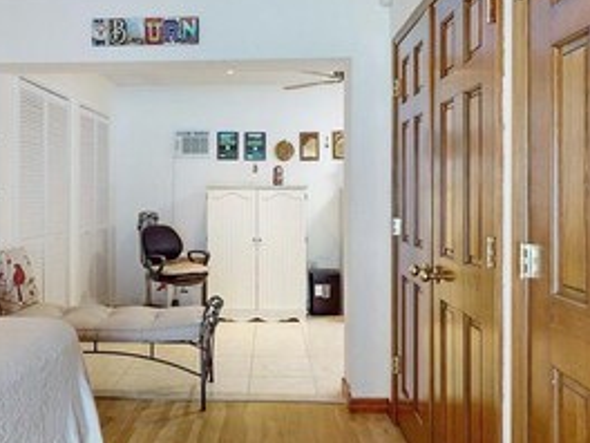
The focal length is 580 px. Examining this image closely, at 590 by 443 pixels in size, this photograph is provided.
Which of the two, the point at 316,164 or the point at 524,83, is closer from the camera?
the point at 524,83

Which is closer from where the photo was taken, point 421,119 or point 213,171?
point 421,119

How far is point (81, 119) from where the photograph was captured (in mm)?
5122

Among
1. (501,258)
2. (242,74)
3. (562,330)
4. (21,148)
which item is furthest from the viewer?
(242,74)

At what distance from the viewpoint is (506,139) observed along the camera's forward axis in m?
1.70

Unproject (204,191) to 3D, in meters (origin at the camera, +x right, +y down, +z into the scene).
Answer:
(-1.00, -0.33, 6.07)

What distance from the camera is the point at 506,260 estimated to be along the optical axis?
172 cm

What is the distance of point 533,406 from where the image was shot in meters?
1.60

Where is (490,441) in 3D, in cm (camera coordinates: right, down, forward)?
(59, 67, 188)

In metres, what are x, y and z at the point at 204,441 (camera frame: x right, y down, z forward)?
(-0.47, 1.10, 2.94)

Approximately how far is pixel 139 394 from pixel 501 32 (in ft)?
9.53

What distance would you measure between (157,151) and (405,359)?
392 centimetres

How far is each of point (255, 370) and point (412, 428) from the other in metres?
1.54

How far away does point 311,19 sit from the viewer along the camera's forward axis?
11.0ft

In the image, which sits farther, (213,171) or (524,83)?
(213,171)

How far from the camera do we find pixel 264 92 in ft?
19.8

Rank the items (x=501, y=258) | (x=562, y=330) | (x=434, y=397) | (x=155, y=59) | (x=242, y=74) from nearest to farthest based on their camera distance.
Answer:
(x=562, y=330), (x=501, y=258), (x=434, y=397), (x=155, y=59), (x=242, y=74)

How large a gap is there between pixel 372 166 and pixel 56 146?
273 cm

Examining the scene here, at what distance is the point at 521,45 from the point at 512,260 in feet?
1.93

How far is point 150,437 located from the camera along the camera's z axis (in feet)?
9.71

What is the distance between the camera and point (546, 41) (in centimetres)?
148

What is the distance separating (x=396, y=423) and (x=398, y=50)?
199cm

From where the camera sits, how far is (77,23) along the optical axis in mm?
3291
